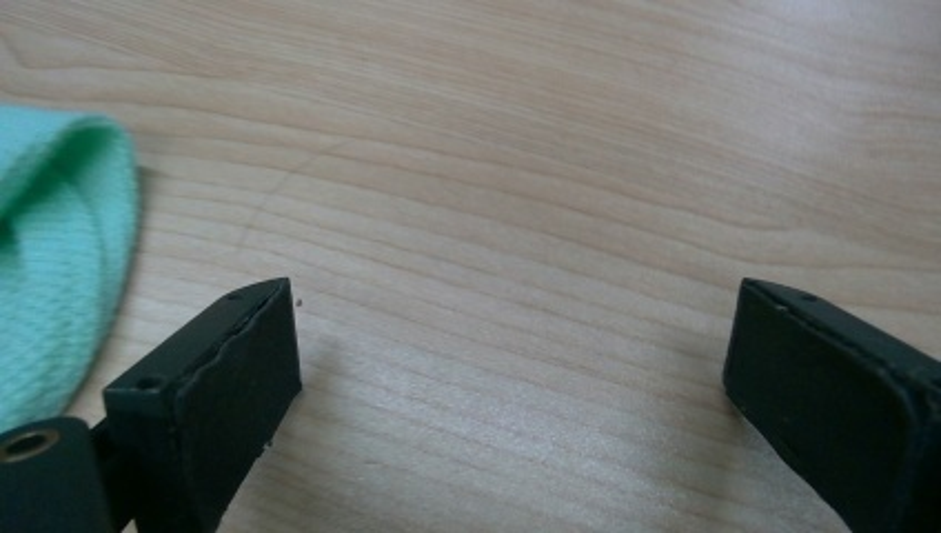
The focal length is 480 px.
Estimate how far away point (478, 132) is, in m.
0.13
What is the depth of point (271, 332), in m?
0.07
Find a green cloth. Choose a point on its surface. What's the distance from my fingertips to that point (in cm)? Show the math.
Where the fingertips would meet: at (507, 294), depth ~ 11.2 cm
Green cloth: at (67, 149), depth ~ 11.3 cm
Forward = object depth - fingertip depth = 11.3 - 11.2 = 0.1 cm
Right of the fingertips ~ -10.3 cm
Down from the fingertips ~ -3.4 cm
Distance = sqrt(forward**2 + right**2 + down**2) = sqrt(0.1**2 + (-10.3)**2 + (-3.4)**2) = 10.8 cm
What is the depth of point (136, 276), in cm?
11.1
